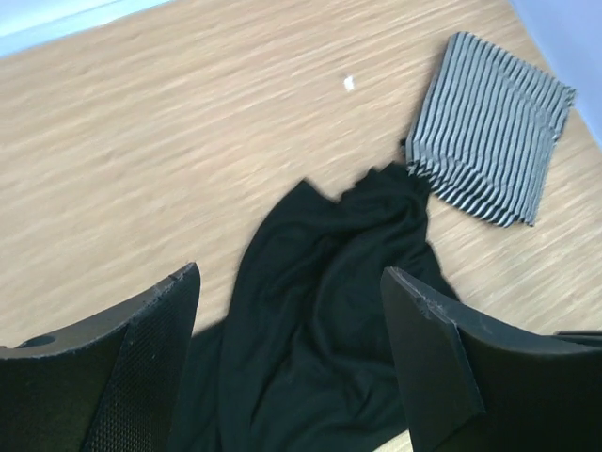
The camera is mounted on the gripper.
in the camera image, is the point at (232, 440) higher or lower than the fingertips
The point at (232, 440) is lower in the camera image.
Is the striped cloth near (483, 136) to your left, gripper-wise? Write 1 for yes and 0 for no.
0
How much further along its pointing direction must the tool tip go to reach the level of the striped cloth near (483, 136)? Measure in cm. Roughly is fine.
Estimated 31 centimeters.
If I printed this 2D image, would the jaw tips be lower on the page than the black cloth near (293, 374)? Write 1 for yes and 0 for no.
0.
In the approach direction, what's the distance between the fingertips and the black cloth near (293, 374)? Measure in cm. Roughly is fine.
Looks like 5 centimeters.
